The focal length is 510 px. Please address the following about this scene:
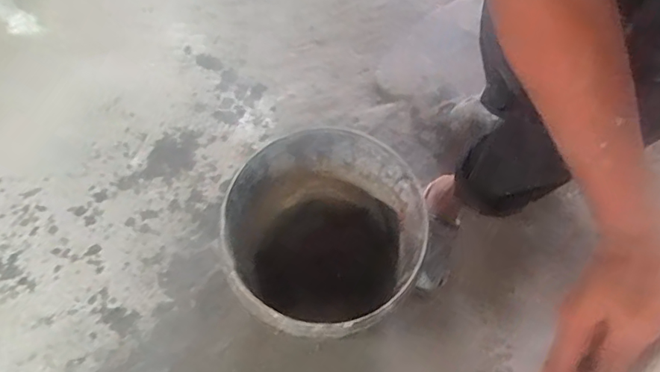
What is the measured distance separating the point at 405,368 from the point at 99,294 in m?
0.662

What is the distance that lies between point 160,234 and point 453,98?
0.750m

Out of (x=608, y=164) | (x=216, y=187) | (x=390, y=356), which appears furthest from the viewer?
(x=216, y=187)

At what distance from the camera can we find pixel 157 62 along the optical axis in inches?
51.87

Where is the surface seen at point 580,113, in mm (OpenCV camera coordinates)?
(185, -54, 373)

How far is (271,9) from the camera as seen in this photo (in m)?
1.402

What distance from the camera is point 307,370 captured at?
1012 mm

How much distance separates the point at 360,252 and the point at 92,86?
0.795m

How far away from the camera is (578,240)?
1.083 meters

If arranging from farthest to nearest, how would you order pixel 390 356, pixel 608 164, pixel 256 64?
pixel 256 64 > pixel 390 356 > pixel 608 164

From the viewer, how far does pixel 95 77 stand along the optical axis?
127.7cm

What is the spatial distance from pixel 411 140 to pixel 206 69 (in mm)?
557

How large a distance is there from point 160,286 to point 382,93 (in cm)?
69.0

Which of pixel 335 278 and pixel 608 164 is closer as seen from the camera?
pixel 608 164

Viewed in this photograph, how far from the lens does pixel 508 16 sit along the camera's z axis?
1.253 feet

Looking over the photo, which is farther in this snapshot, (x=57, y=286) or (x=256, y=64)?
(x=256, y=64)

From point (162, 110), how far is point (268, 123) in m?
0.274

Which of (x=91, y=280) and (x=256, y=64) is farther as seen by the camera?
(x=256, y=64)

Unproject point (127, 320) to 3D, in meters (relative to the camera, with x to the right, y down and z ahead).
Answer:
(-0.424, 0.282, 1.057)

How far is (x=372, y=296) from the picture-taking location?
1.046m

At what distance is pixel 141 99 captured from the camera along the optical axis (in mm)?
1279

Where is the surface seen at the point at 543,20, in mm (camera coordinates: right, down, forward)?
(157, -122, 371)

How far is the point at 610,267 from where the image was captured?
1.149 ft
